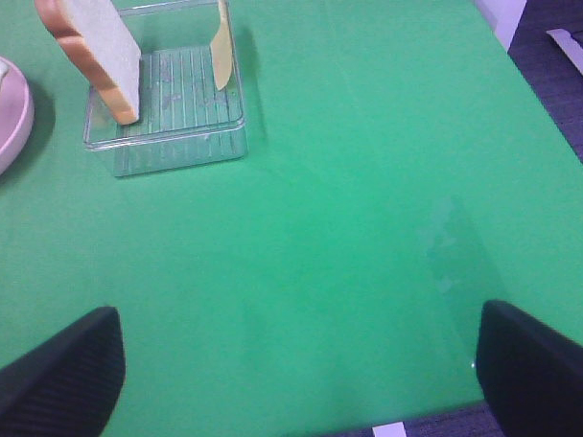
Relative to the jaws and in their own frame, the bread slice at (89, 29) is 163 mm left, 72 mm up and 325 mm forward.
